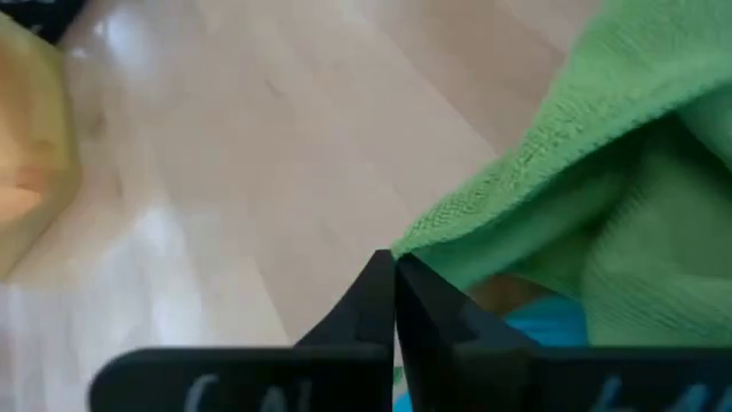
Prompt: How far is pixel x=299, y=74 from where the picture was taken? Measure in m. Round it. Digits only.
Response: 0.24

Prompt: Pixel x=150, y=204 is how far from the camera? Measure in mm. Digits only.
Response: 288

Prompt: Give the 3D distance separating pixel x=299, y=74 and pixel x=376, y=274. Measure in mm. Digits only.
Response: 189

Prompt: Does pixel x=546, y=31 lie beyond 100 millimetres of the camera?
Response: yes

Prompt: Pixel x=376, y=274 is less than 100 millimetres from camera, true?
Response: yes

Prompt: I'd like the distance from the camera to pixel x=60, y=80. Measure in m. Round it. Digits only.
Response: 0.42

